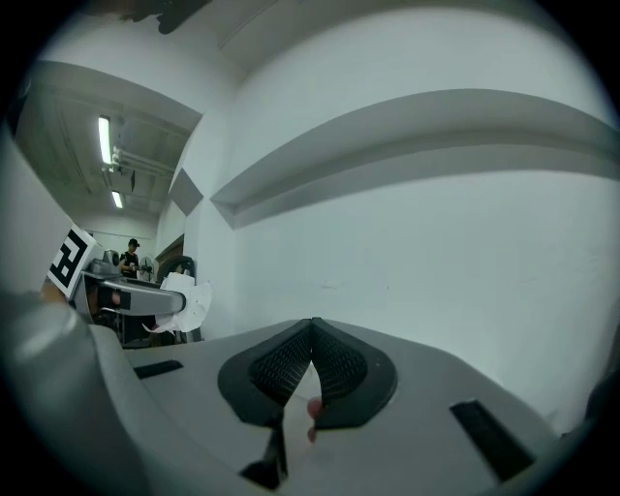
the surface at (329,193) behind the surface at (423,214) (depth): 5.9 inches.
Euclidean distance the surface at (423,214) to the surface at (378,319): 12.1 inches.
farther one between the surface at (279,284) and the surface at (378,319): The surface at (279,284).
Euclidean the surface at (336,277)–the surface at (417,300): 9.2 inches.
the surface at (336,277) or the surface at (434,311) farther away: The surface at (336,277).
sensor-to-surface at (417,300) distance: 12.4 inches.
